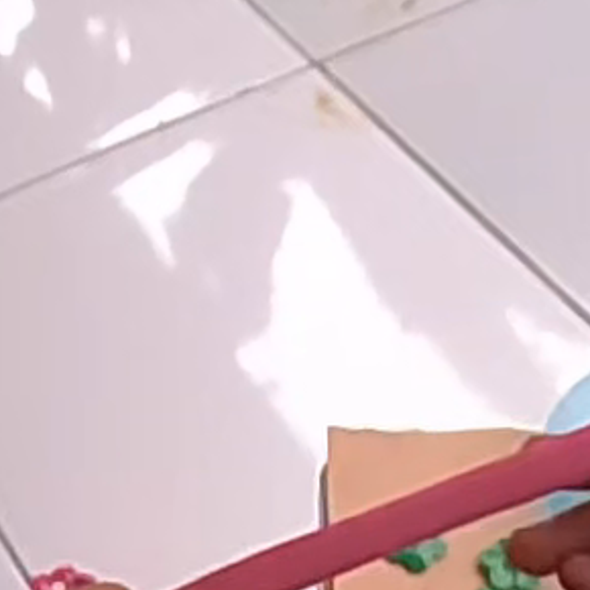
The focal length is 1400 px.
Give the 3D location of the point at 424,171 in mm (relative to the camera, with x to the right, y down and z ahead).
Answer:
(93, -88, 996)

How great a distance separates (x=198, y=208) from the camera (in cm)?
100.4

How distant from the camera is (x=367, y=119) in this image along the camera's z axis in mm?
1050

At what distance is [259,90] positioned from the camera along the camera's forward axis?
1.077 m

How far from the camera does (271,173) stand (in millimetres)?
1014

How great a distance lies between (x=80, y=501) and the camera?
87.9 centimetres

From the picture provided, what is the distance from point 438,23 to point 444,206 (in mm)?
243

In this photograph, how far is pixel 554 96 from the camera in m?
1.118

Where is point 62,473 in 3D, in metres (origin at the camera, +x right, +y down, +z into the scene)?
(-0.146, 0.111, 0.890)

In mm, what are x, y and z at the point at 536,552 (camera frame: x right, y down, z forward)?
(50, 53, 292)

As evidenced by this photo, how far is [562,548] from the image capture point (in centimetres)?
28.9

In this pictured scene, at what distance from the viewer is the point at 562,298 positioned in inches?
35.82

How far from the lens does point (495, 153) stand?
1067mm
